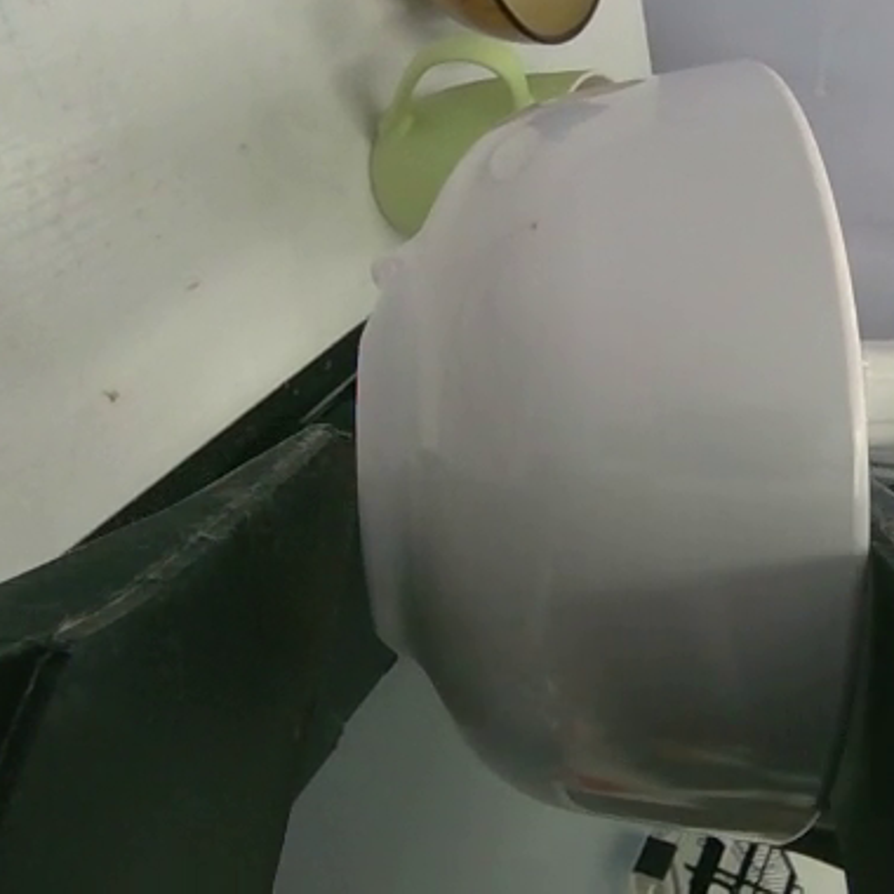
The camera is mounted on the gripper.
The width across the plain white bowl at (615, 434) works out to 56 mm.
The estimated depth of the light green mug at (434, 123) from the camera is 427 mm.
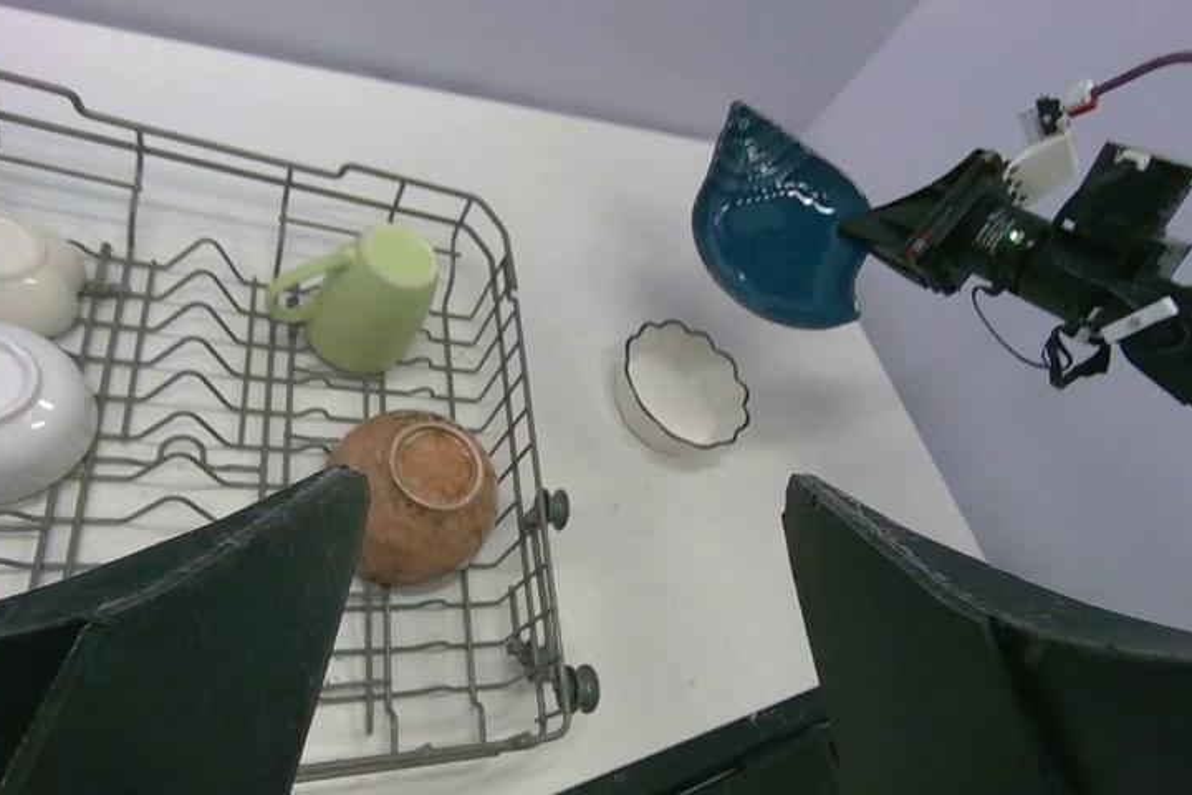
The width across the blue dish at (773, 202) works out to 150 mm.
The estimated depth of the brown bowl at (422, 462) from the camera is 481 mm.
